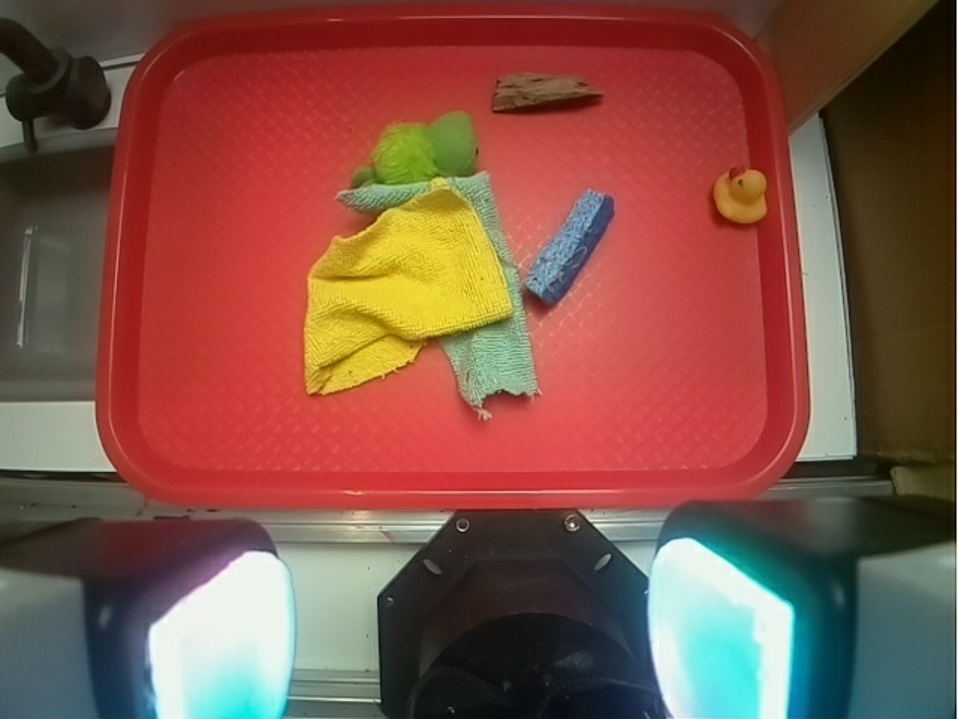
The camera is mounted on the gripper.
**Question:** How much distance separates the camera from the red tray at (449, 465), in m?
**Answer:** 0.279

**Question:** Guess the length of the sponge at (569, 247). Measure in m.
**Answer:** 0.069

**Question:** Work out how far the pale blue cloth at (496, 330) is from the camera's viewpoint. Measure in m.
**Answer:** 0.275

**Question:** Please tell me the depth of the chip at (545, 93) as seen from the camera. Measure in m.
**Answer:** 0.288

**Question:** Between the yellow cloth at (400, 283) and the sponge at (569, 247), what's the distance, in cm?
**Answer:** 9.5

